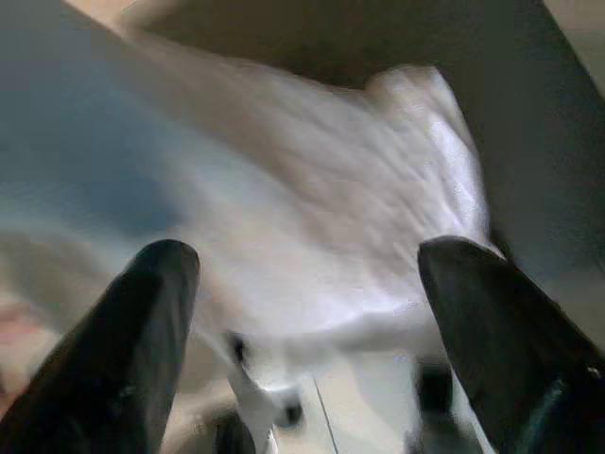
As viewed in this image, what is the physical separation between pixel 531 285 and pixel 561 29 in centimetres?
44.5

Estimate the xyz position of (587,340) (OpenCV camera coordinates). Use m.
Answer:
(0.046, 0.019, 0.062)

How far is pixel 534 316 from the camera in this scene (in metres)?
0.064

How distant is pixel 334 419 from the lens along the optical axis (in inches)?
29.19

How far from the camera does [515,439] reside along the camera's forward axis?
0.224ft

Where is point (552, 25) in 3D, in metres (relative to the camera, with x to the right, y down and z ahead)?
(0.258, -0.209, 0.395)

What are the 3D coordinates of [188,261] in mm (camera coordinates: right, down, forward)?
(-30, 9, 97)

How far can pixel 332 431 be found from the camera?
74.3cm

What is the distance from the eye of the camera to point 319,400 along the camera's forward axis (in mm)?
743

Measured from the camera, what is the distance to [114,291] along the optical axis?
7.5 cm

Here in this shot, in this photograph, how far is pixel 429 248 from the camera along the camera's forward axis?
10.1cm

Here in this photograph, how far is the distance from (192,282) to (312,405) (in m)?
0.731

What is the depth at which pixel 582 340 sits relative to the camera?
0.202 feet

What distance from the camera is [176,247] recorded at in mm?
94
